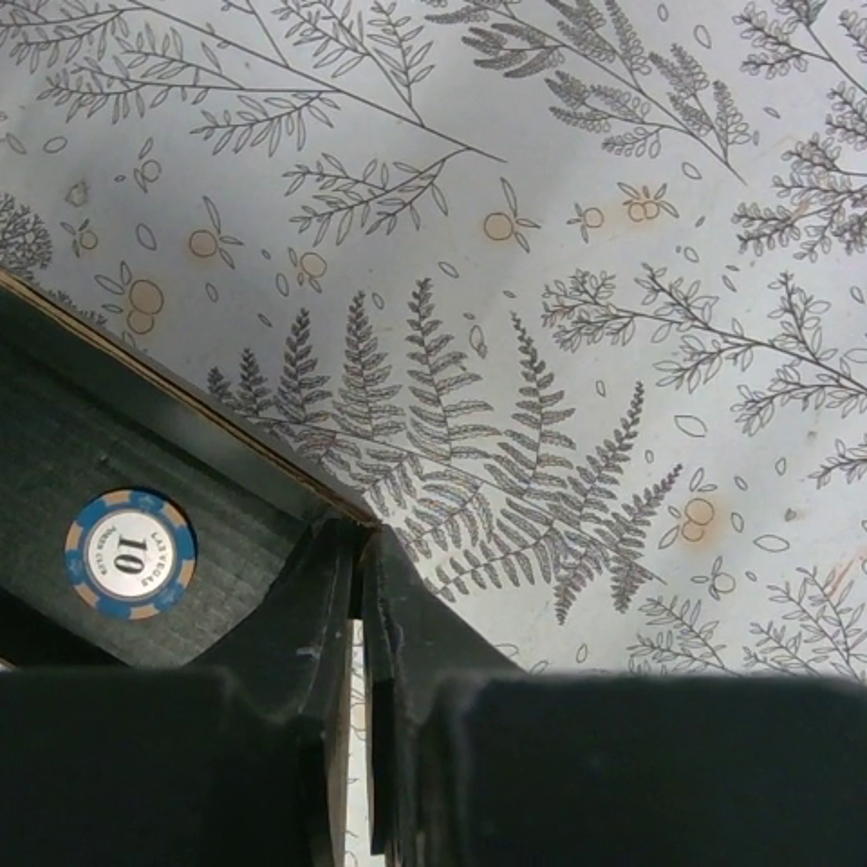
> Would the box @ 22,416 be cut away before the middle if you cropped the photo bit by bit from its right side? Return JSON.
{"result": "no"}
> If the camera pans steadily, which direction, left or right, makes the box @ 22,416 drop out of view soonest? Return JSON.
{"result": "right"}
